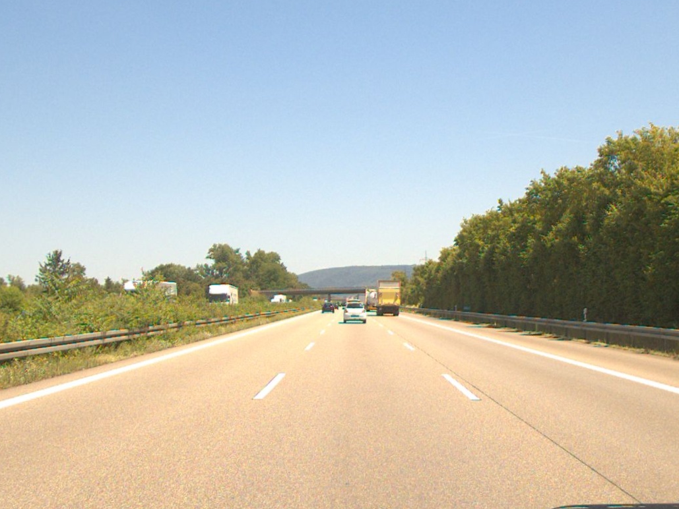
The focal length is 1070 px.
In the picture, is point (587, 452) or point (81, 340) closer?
point (587, 452)

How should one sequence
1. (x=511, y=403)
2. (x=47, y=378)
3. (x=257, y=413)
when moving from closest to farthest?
(x=257, y=413) < (x=511, y=403) < (x=47, y=378)

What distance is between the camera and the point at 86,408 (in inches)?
600

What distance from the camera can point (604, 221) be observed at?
163 ft

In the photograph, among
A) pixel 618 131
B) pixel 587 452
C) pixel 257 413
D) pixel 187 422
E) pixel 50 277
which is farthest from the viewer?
pixel 618 131

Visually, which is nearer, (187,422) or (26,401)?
(187,422)

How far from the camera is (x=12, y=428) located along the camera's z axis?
12.8 m

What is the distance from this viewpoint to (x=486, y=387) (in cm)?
1930

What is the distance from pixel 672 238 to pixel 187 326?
61.5 feet

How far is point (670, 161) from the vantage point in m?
44.2

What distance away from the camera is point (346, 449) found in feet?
36.2

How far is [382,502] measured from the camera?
8.08 metres

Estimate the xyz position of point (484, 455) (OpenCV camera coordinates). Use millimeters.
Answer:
(1470, 1941, 10699)

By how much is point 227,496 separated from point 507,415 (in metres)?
6.67

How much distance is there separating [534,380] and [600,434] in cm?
853

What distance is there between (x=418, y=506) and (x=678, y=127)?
39.7 meters

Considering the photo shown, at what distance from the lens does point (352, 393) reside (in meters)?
17.8

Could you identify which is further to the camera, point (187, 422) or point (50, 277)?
point (50, 277)

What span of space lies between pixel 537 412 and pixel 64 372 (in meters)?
11.4

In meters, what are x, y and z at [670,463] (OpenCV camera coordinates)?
(3.16, 1.90, 10.03)

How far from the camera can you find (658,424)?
1334 cm

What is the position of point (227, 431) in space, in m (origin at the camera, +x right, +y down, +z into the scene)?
(-1.34, 2.01, 12.68)

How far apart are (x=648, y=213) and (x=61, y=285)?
24.0 m
